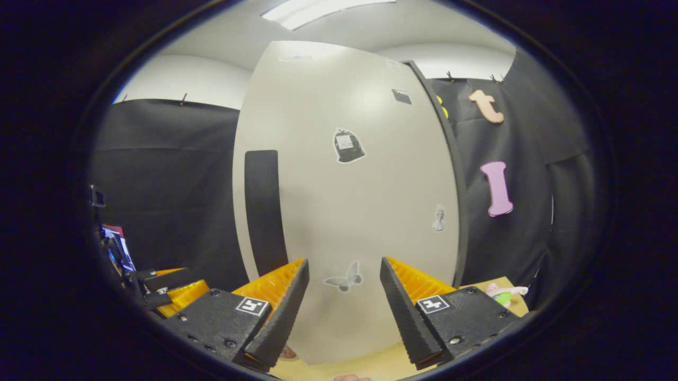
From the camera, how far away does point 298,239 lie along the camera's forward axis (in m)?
0.169

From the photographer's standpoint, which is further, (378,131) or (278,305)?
(378,131)

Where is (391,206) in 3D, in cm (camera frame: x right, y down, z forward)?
(6.4, 1.6, 20.6)

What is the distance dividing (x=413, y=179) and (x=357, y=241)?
12.1cm

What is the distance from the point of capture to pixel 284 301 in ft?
0.260

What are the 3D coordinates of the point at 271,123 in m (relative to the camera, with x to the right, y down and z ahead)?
(-0.079, -0.094, 0.171)

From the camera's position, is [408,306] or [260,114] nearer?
[408,306]

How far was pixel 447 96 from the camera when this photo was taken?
0.766 m

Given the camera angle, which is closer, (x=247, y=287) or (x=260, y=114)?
(x=247, y=287)

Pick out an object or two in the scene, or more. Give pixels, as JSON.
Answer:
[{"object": "handle", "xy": [263, 211]}]

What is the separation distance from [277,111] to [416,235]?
0.843ft

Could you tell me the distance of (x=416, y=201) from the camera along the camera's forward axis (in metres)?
0.219

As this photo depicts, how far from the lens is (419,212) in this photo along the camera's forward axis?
21.9cm

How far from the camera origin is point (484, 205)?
645 millimetres

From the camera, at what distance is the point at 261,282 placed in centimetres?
9.4

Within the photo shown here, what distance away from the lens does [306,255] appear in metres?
0.171

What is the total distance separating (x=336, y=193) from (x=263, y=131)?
4.55 inches

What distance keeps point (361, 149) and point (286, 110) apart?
108 millimetres
